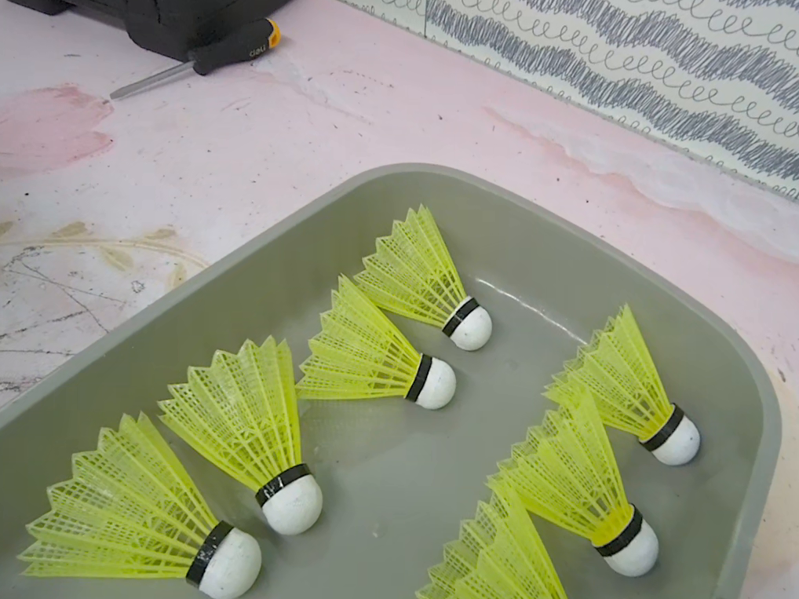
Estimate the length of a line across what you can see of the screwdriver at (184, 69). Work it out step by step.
Physical size ≈ 15.6 cm
Edges: (112, 100), (279, 29)
Apparent size = √((279 − 112)² + (100 − 29)²) = 181 px
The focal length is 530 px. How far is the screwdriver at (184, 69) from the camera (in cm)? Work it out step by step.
Distance from the camera = focal length × physical size / apparent size = 530 × 15.6 / 181 = 45.7 cm
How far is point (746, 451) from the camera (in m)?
0.24
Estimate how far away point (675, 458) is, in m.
0.27
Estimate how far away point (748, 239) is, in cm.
41.4
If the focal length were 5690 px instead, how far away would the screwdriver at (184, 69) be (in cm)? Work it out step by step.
Distance from the camera = focal length × physical size / apparent size = 5690 × 15.6 / 181 = 490.4 cm
